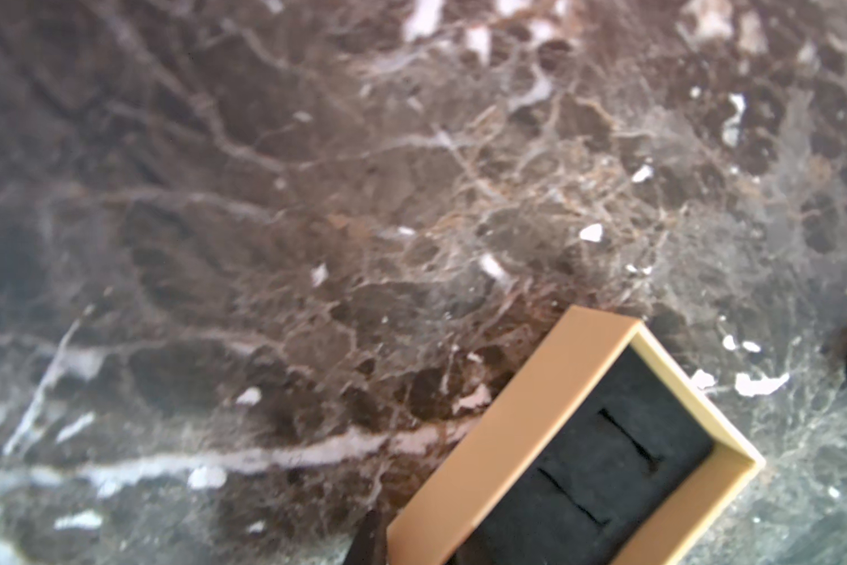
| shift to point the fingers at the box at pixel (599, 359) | 0.04 m right / 0.04 m up |
